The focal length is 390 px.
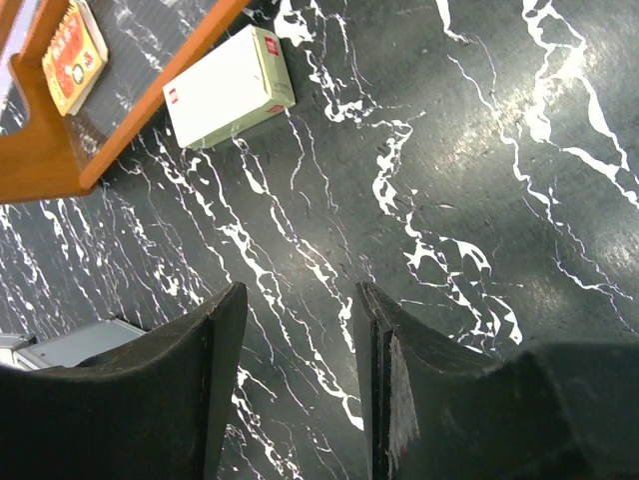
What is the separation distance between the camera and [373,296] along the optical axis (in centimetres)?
12.2

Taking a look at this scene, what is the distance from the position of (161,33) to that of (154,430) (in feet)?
1.332

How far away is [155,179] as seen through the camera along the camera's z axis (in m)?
0.425

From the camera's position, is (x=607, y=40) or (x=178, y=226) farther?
(x=178, y=226)

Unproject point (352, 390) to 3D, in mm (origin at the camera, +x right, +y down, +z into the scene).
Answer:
(29, 128, 343)

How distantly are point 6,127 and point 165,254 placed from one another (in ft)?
1.255

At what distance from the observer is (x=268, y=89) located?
28.4 centimetres

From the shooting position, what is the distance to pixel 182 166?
1.303 ft

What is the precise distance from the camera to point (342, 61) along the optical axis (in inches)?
11.14

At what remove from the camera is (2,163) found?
410mm

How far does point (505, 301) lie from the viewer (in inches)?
10.19

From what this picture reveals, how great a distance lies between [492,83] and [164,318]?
420mm

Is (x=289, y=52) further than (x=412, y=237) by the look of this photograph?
Yes

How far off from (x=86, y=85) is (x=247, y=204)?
0.797ft

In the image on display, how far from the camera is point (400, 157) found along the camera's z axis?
0.905ft

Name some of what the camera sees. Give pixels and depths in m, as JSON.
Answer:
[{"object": "small flat packet", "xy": [70, 45], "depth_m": 0.425}, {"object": "orange wooden shelf", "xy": [50, 161], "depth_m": 0.450}, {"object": "white box", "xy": [228, 84], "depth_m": 0.299}]

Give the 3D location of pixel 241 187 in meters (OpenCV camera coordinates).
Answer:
(-0.073, -0.052, 0.361)

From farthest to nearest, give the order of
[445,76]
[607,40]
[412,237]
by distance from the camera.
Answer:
[412,237]
[445,76]
[607,40]
